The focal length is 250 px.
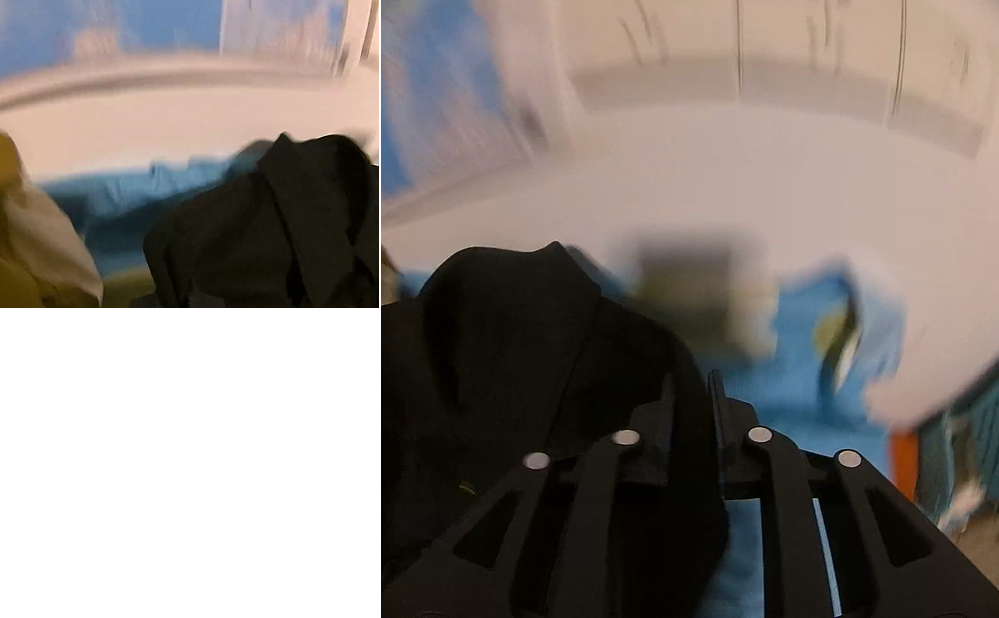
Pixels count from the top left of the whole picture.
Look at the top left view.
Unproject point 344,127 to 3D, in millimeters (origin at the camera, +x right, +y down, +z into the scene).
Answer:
(196, -44, 284)

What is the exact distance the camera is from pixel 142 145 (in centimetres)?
22.5

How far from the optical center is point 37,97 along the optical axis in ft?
0.55

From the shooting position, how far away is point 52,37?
0.482 feet

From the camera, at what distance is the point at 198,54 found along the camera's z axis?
0.19 m

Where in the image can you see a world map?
(8,10)

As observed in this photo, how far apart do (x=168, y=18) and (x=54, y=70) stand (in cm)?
8.9

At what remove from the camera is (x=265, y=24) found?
18.7cm

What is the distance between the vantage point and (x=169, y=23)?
0.554 ft

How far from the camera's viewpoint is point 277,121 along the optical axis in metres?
0.25

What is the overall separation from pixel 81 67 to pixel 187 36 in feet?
0.26

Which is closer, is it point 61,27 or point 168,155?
point 61,27

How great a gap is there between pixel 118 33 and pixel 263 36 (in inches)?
4.46

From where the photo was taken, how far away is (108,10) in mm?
150

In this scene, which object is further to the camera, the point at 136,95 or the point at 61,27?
the point at 136,95

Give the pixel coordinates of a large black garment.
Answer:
(318, 243)

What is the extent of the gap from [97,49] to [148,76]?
0.146ft

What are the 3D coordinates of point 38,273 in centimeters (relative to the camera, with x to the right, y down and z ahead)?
(-9.2, 6.8, 12.2)

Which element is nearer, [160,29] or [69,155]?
[160,29]
